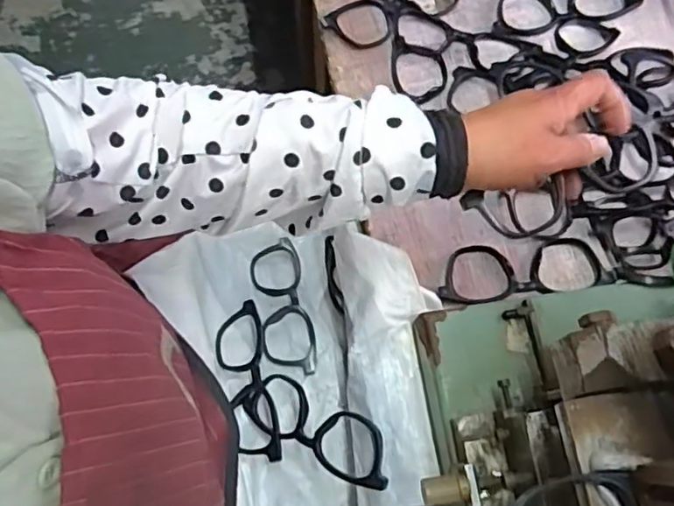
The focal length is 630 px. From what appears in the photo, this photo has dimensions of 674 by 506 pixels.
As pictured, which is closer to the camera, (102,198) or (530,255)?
(102,198)

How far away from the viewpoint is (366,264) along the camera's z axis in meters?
0.499

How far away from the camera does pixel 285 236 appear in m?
0.630

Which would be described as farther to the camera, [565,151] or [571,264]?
[571,264]

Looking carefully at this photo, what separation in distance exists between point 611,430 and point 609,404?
0.012 metres

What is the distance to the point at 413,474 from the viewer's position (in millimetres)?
460

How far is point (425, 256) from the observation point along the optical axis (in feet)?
1.688

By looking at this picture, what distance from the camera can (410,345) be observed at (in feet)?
1.606

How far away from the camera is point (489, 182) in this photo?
38.4 cm

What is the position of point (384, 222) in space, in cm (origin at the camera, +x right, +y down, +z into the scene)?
(3.9, -2.5, 52.0)

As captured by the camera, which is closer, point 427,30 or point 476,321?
point 476,321

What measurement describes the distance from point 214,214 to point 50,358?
0.170 m

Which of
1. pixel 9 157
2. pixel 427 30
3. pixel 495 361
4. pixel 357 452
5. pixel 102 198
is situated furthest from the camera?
pixel 427 30

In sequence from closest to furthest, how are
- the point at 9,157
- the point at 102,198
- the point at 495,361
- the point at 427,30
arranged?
the point at 9,157 → the point at 102,198 → the point at 495,361 → the point at 427,30

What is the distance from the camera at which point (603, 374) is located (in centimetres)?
30.6

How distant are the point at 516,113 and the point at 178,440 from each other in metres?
0.267

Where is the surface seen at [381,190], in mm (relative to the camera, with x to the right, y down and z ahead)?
(28, -39, 395)

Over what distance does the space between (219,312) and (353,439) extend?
0.550ft

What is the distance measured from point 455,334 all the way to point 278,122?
0.199 m

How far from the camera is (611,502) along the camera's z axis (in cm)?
29.1

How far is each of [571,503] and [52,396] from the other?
0.888 ft

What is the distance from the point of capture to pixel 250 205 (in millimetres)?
405

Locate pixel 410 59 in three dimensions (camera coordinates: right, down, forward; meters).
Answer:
(0.066, -0.174, 0.567)
